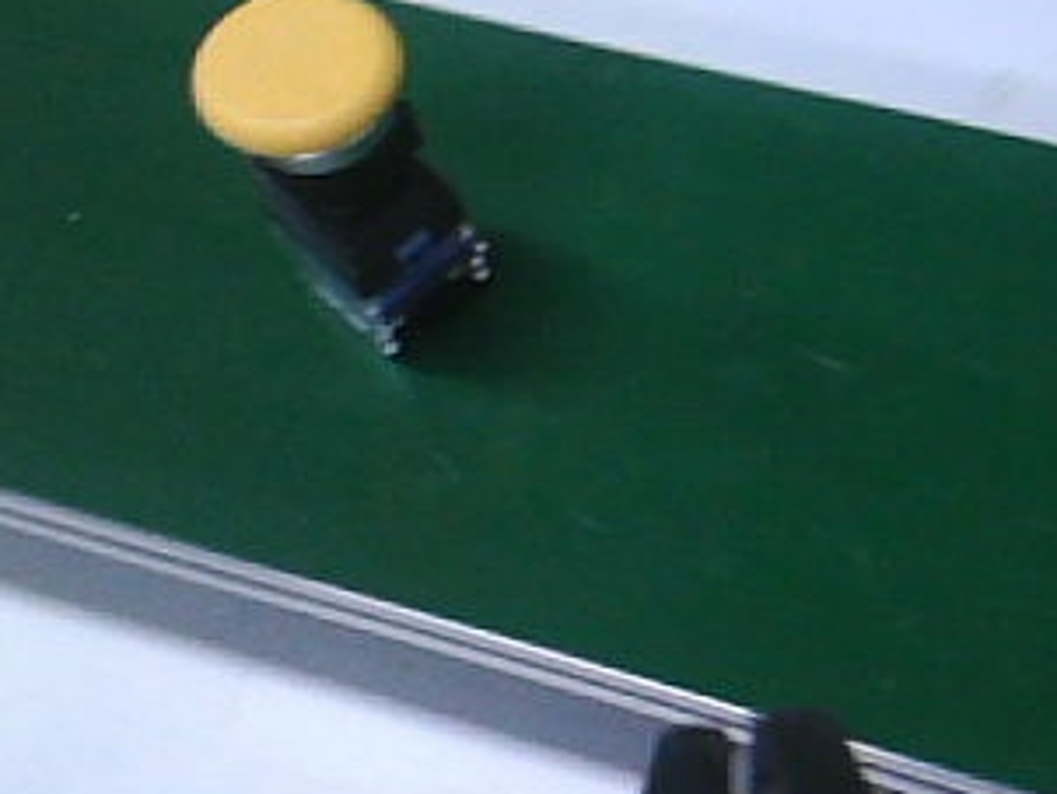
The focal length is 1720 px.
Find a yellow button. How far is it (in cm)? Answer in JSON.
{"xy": [302, 68], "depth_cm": 31.2}
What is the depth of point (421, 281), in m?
0.356
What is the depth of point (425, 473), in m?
0.353
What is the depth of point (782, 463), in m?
0.351
